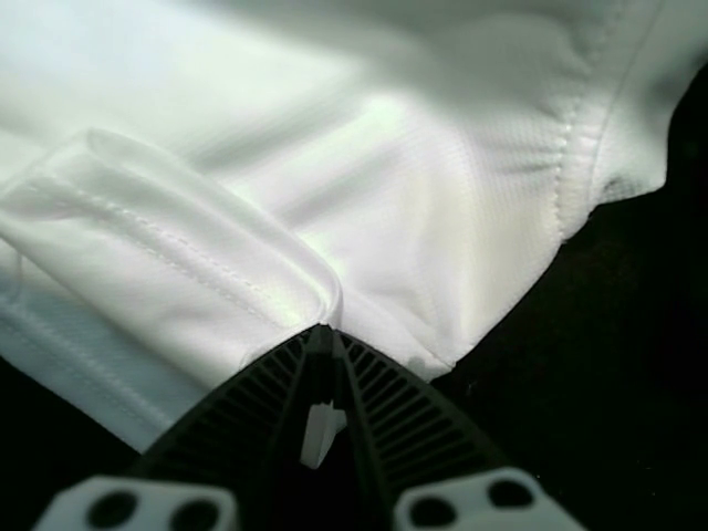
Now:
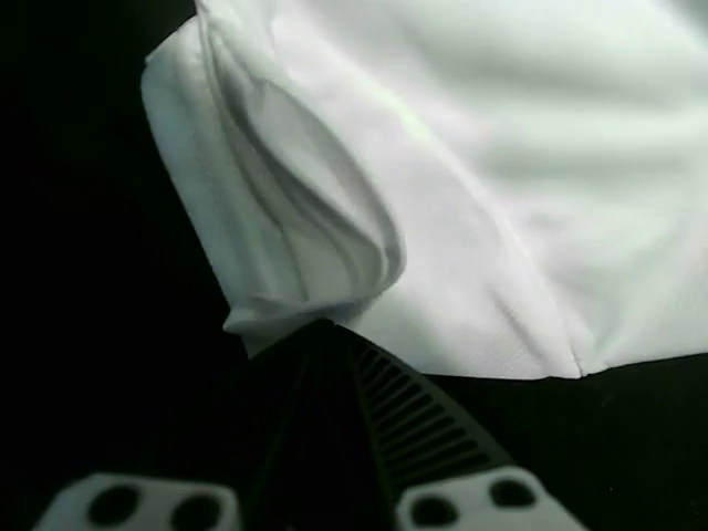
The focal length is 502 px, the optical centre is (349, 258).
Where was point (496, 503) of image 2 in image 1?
on the gripper
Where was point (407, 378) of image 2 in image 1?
on the gripper
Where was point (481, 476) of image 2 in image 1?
on the gripper
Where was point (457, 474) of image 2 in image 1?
on the gripper
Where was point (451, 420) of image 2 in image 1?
on the gripper
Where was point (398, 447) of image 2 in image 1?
on the gripper
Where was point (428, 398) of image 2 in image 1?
on the gripper
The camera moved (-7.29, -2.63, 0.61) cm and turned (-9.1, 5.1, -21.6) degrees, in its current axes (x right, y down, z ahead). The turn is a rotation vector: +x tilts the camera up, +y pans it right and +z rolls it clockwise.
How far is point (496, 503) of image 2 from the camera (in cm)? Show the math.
In image 1: it moves with the camera, so can't triangulate
Depth ≈ 8.0 cm
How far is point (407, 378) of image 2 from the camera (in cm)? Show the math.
In image 1: it moves with the camera, so can't triangulate
Depth ≈ 11.8 cm
